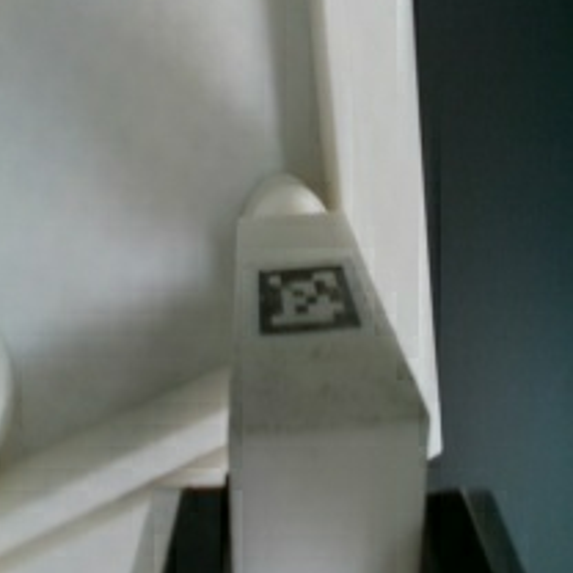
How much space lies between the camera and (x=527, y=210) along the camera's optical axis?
17.9cm

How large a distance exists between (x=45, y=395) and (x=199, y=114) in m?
0.078

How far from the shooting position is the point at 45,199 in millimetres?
148

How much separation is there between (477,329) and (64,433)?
16.3 centimetres

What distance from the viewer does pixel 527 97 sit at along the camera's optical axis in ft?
0.566

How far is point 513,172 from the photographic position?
17.6cm

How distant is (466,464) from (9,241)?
184 millimetres

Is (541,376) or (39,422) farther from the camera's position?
(541,376)

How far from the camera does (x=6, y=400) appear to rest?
5.83 inches

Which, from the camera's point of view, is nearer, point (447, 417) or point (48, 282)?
point (48, 282)

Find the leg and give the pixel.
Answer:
(315, 370)

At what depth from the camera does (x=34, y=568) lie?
0.452 ft

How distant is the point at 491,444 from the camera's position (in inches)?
7.47

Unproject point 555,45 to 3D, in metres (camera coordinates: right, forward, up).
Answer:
(0.106, 0.171, 0.054)

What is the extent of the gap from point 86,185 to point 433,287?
0.433 ft

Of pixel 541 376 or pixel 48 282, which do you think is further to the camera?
pixel 541 376

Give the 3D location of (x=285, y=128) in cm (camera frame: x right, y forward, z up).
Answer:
(0.0, 15.6, 3.2)

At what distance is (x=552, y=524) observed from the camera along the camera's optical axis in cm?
20.0
